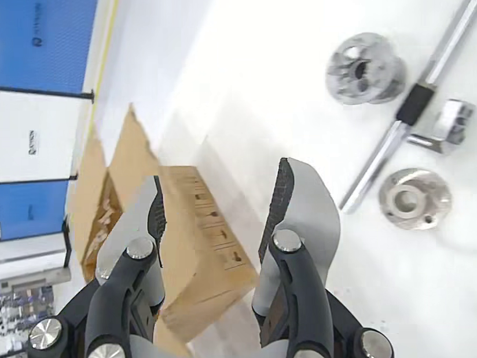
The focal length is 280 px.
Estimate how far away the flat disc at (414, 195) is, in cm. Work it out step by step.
Real size ≈ 5.5 cm
Edges: (414, 168), (414, 229)
Size in the image = 229 - 168 = 61 px
Depth = focal length · real size / size in the image = 280 · 5.5 / 61 = 25.2 cm
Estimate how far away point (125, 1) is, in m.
2.350
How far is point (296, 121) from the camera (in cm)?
34.5
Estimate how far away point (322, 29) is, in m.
0.307
